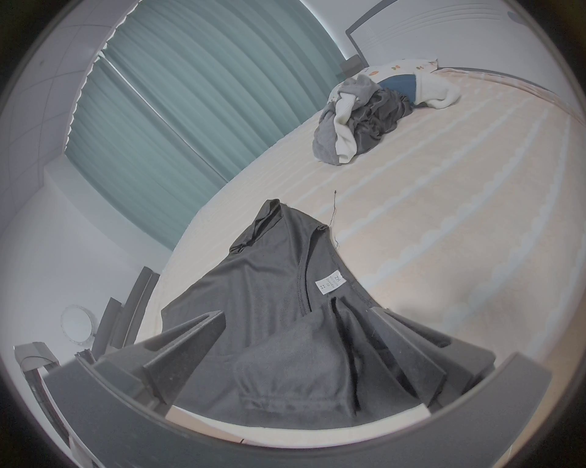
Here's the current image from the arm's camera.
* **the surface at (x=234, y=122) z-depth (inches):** 50
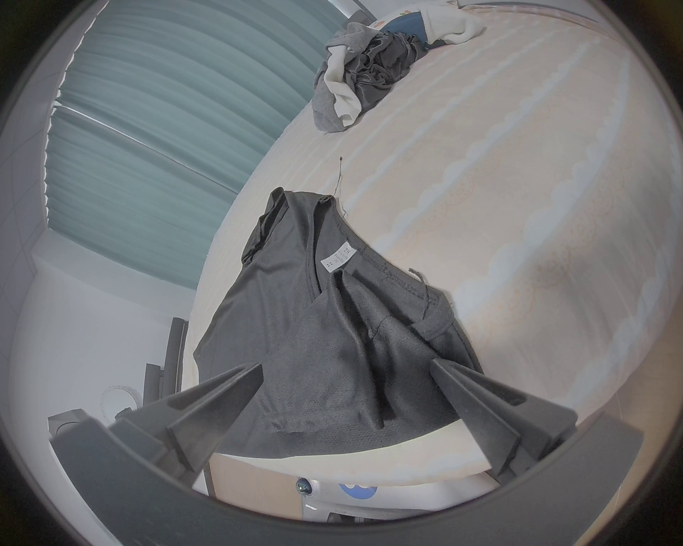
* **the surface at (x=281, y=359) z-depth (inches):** 6
